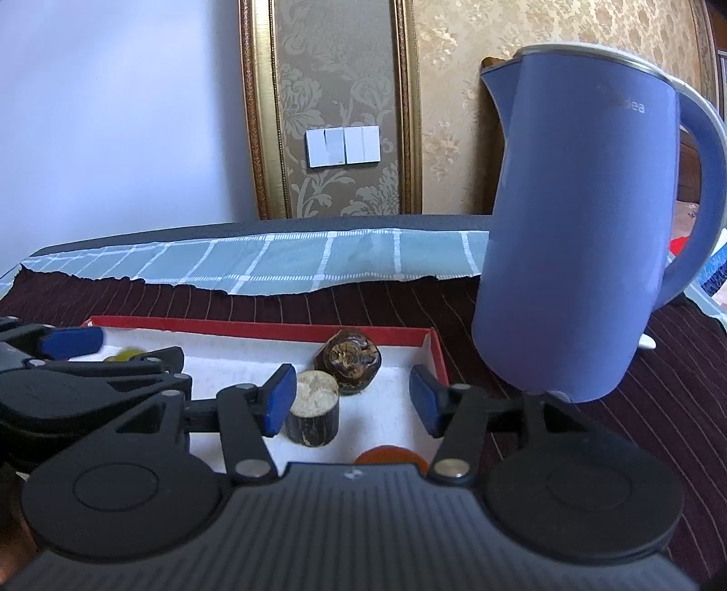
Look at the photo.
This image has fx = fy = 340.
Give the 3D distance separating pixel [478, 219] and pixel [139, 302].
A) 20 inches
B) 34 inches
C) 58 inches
A)
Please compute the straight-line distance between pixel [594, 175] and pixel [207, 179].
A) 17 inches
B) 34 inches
B)
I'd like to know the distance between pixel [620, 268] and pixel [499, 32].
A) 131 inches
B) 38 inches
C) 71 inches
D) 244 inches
B)
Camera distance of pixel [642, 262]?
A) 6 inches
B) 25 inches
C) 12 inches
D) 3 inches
A)
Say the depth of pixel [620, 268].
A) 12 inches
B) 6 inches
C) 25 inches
B)
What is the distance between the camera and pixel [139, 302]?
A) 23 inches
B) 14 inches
B)
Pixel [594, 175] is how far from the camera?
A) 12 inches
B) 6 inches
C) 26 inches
B)
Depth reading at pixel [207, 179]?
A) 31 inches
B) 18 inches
A)
